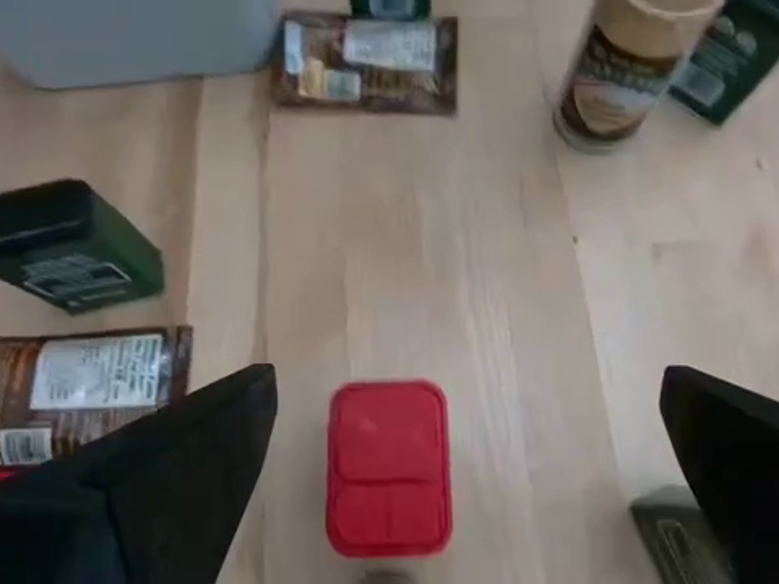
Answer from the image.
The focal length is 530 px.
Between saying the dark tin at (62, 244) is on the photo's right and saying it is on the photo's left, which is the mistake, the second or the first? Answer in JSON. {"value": "the first"}
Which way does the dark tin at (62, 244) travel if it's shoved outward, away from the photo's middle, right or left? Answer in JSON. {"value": "left"}
